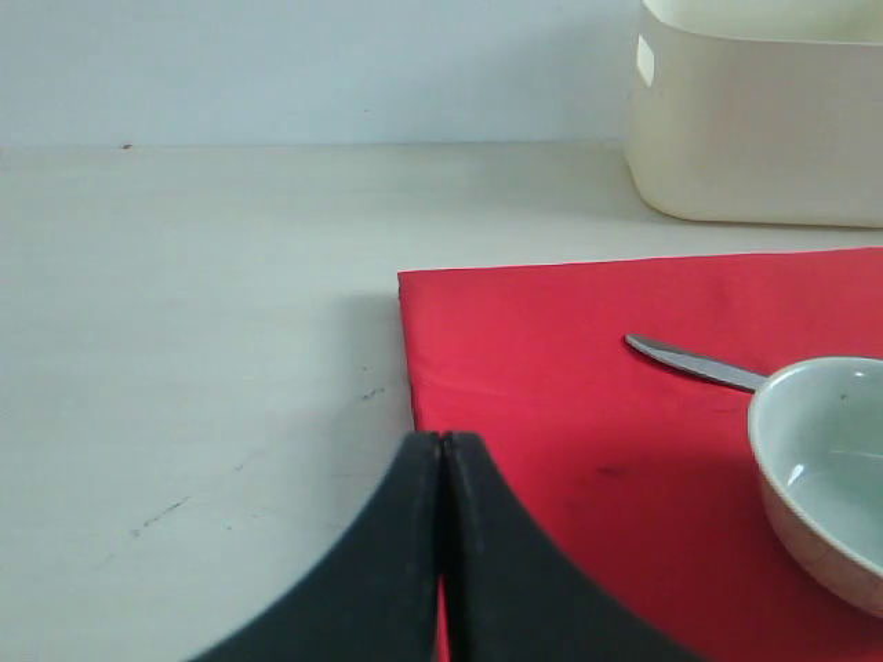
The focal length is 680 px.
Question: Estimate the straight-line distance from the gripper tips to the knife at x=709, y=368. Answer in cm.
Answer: 28.1

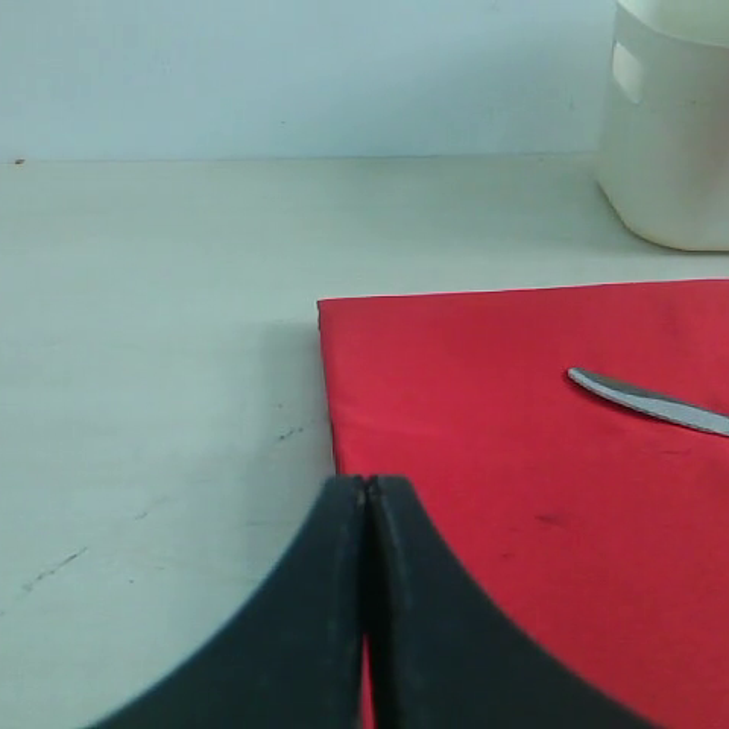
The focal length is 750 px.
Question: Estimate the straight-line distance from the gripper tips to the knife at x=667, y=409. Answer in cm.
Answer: 28.1

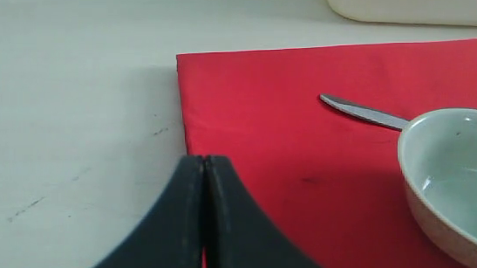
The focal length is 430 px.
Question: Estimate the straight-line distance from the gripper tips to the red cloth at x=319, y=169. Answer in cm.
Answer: 22.5

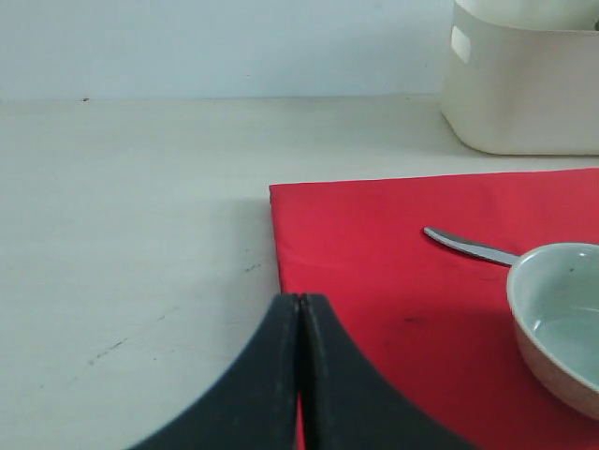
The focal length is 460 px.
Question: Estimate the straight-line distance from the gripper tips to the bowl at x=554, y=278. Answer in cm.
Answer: 24.8

